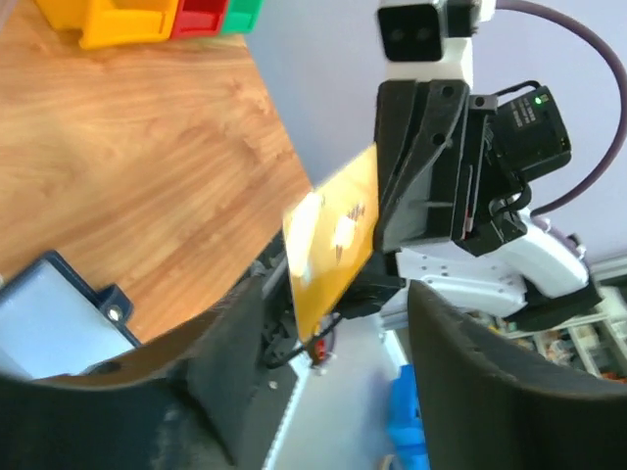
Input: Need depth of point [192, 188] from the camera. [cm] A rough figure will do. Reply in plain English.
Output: Point [192, 188] is at a depth of 46 cm.
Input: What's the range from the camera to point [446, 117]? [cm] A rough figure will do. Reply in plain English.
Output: The z-distance from the camera to point [446, 117] is 25 cm.
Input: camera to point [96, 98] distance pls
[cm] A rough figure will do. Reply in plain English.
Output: The estimated depth of point [96, 98] from the camera is 37 cm.
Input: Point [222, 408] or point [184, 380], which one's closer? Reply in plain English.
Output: When point [184, 380] and point [222, 408] are compared by distance to the camera, the closer is point [184, 380].
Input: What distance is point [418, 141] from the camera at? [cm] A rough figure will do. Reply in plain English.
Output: The range from the camera to point [418, 141] is 25 cm.
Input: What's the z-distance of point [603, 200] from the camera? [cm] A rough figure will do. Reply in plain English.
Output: The camera is separated from point [603, 200] by 70 cm.
